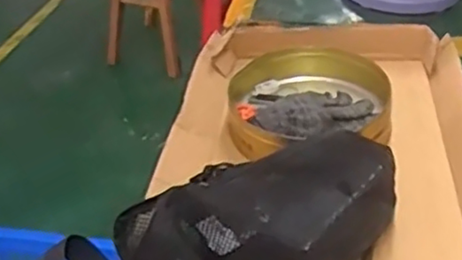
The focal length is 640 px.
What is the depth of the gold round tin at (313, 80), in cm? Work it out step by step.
Edge pixels: (228, 109), (391, 89)
True size ≈ 19.9 cm
Size in the image = √((391 - 228)² + (109 - 89)²) = 164 px
Depth = focal length × true size / size in the image = 640 × 19.9 / 164 = 77.7 cm
